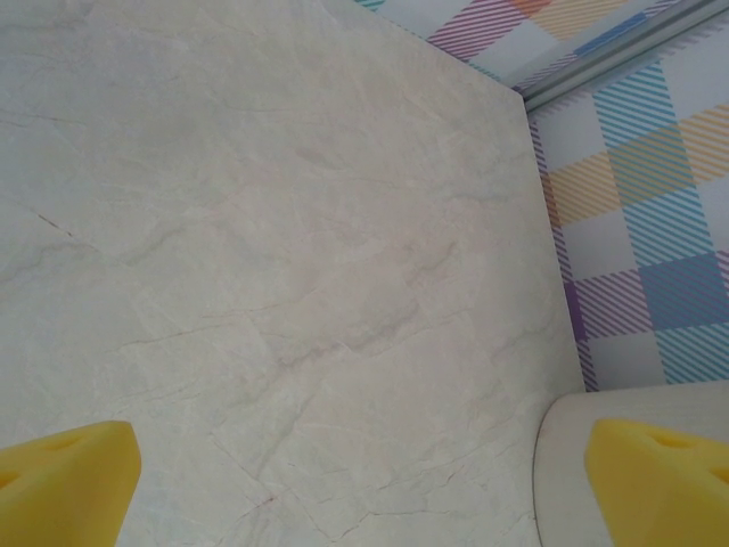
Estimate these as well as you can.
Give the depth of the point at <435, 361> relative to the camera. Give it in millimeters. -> 401 millimeters
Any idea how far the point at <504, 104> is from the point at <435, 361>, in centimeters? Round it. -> 40 centimeters
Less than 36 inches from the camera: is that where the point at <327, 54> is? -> yes
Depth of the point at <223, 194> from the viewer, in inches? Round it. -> 12 inches
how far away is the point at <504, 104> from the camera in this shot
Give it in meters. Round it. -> 0.62 meters
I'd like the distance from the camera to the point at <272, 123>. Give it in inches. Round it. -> 13 inches
